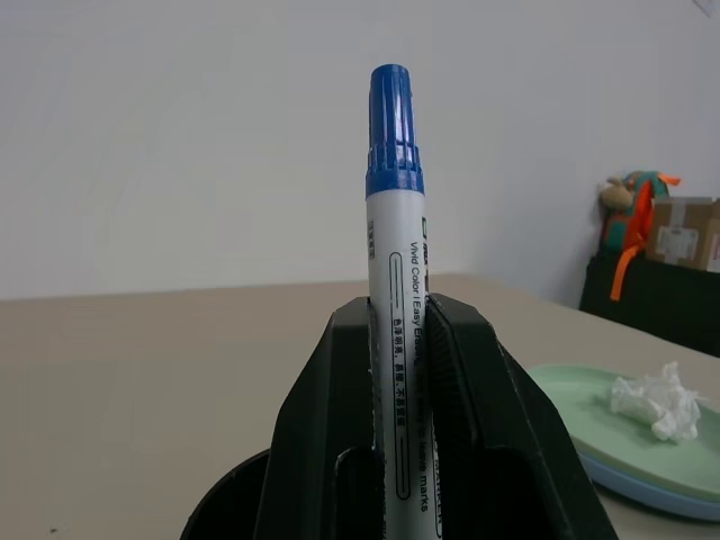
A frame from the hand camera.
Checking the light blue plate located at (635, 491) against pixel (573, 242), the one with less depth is the light blue plate located at (635, 491).
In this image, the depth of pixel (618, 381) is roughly 41 centimeters.
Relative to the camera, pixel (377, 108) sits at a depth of 10 centimeters.
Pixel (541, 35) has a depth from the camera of 86 centimeters.
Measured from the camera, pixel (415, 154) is 10 centimeters away.
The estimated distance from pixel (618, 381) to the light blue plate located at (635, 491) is 14 centimeters.
